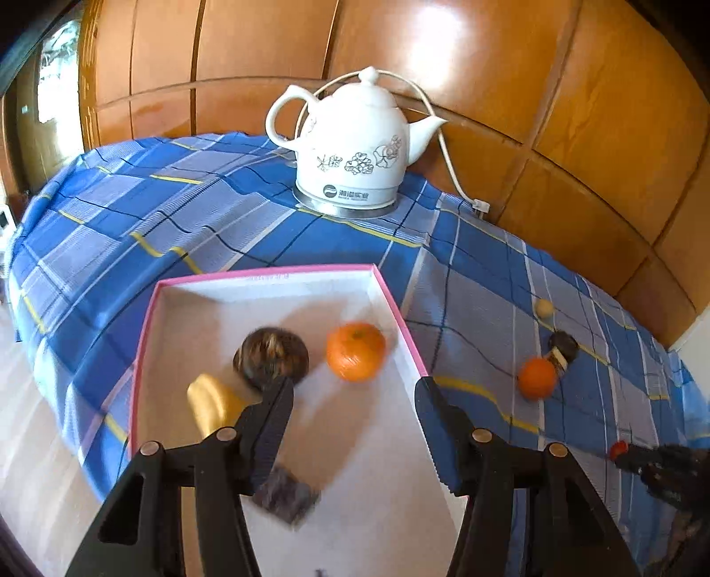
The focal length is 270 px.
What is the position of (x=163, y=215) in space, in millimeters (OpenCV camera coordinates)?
(-225, -112, 252)

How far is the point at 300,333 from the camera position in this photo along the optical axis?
202 millimetres

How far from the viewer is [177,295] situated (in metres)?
0.186

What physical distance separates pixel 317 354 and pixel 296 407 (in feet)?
0.142

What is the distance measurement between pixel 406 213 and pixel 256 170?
0.773 ft

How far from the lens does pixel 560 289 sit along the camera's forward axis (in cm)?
34.6

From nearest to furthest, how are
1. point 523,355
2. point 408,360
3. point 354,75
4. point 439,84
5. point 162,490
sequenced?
point 162,490
point 408,360
point 523,355
point 439,84
point 354,75

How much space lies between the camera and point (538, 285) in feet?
1.096

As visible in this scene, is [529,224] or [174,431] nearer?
[174,431]

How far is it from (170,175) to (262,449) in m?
0.488

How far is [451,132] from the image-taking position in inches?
14.55

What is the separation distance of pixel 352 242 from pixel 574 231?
444 mm

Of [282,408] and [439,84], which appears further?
[439,84]

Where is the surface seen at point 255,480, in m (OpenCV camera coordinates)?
(-0.028, 0.049, 0.063)

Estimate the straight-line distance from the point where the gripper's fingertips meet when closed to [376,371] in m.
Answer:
0.065

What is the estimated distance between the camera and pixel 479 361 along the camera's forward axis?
0.207m

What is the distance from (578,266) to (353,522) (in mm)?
592

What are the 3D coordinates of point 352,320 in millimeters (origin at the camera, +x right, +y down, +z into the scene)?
(0, 9, 219)

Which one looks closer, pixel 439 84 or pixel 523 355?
pixel 523 355

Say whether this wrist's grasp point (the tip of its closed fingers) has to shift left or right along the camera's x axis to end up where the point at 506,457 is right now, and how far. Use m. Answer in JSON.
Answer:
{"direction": "right", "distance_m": 0.044}

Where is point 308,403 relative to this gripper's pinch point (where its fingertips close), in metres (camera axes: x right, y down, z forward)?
(-0.029, 0.026, 0.038)

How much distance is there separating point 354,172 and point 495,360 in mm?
249

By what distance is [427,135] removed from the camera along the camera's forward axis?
28.9 centimetres

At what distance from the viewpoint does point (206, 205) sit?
0.287m

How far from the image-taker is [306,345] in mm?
197

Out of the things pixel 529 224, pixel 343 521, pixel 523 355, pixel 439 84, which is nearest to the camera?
pixel 343 521

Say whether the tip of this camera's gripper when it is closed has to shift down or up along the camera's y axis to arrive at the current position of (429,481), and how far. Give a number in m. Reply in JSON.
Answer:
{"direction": "down", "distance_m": 0.076}
